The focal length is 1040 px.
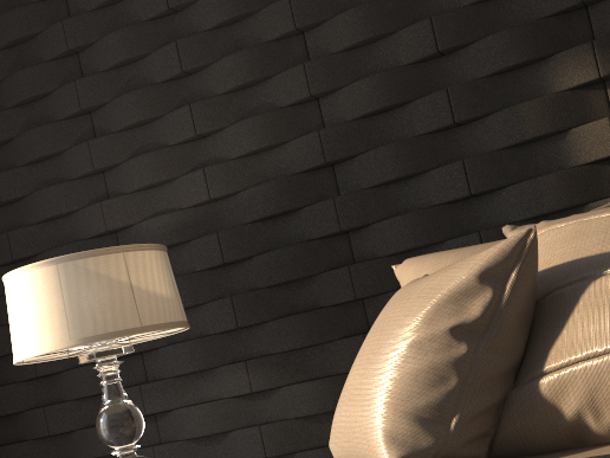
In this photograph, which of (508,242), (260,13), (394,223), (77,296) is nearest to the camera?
(508,242)

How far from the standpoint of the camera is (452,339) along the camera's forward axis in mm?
1696

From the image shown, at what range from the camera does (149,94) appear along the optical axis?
3288mm

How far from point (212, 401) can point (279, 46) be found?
1086mm

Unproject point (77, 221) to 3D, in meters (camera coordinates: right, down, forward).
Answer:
(-0.74, -0.02, 3.44)

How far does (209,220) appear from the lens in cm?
322

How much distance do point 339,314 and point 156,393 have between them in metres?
0.68

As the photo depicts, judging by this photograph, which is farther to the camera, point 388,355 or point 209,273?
point 209,273

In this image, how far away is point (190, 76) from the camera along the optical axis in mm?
3263

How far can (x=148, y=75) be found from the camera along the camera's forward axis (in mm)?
3318

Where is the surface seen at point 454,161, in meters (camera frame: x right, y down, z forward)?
(0.41, -0.18, 2.86)

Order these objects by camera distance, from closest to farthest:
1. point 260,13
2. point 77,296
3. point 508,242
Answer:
point 508,242
point 77,296
point 260,13

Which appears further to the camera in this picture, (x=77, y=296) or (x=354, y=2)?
(x=354, y=2)

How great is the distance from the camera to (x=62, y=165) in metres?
3.47

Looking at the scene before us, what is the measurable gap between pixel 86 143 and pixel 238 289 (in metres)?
0.70

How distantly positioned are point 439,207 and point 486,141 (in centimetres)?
22

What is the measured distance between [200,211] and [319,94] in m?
0.53

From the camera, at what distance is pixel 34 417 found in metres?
3.49

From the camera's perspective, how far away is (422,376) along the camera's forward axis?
169cm

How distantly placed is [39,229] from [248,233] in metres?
0.80

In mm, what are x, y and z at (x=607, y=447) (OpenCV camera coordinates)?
(479, 347, 1612)

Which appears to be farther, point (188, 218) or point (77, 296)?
point (188, 218)

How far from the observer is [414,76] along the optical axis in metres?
2.90
